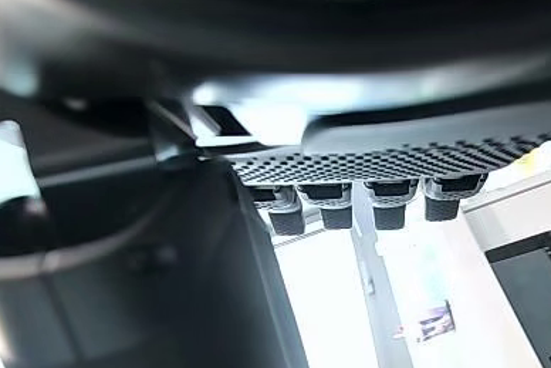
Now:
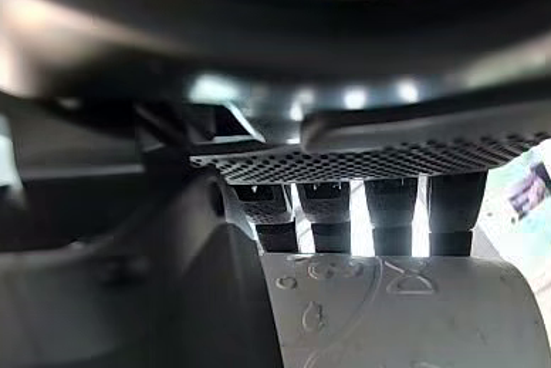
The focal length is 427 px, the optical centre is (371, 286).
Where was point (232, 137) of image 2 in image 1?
on the gripper
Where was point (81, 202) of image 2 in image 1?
on the gripper
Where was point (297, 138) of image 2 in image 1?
on the gripper
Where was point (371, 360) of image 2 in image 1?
out of view
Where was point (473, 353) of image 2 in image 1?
out of view
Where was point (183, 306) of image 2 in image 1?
on the gripper
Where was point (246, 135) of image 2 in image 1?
on the gripper
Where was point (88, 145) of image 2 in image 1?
on the gripper
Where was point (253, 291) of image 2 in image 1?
on the gripper
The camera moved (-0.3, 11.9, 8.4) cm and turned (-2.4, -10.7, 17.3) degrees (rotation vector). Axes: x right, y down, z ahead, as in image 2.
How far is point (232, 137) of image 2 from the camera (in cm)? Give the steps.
In image 1: it moves with the camera, so can't triangulate
Depth ~ 6.4 cm
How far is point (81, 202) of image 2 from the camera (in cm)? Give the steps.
In image 1: it moves with the camera, so can't triangulate
Depth ~ 4.3 cm
